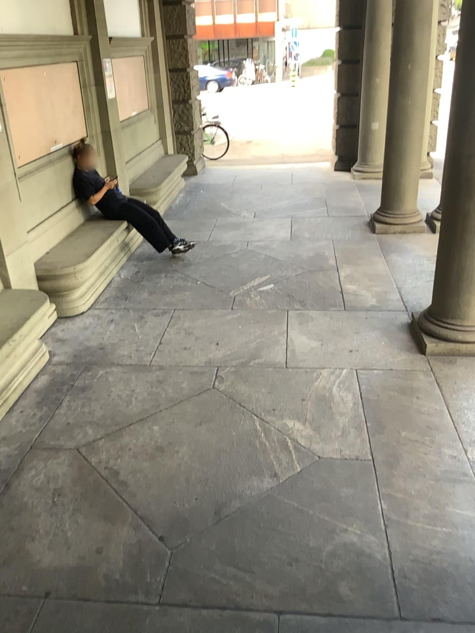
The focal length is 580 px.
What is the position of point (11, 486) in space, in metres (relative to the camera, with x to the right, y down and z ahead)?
(-1.20, 0.91, 3.11)

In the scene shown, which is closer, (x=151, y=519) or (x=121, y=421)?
(x=151, y=519)

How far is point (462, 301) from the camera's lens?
162 inches

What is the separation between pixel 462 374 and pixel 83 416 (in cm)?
254

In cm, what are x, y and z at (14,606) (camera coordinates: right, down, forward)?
(-93, 121, 243)

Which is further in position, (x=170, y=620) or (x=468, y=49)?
(x=468, y=49)

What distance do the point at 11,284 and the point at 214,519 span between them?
2.61 metres

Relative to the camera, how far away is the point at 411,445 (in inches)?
130

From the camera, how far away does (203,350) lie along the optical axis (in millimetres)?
4440

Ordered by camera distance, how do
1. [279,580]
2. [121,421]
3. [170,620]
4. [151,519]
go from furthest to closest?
1. [121,421]
2. [151,519]
3. [279,580]
4. [170,620]

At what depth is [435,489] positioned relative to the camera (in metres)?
2.98

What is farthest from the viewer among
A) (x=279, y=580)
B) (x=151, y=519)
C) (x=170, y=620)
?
(x=151, y=519)

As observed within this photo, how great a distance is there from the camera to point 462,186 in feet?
12.6

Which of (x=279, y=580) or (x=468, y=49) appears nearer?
(x=279, y=580)

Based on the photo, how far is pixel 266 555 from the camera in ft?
8.67

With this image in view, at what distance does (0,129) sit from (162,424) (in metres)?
2.43

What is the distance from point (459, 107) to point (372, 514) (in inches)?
101

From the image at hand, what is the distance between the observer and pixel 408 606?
7.80 ft

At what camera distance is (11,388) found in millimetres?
3661

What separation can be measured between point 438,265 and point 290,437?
170cm

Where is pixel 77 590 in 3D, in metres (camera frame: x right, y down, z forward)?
(-0.68, 1.17, 2.49)

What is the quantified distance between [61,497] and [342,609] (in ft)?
4.94

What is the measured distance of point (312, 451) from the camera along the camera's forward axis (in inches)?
130
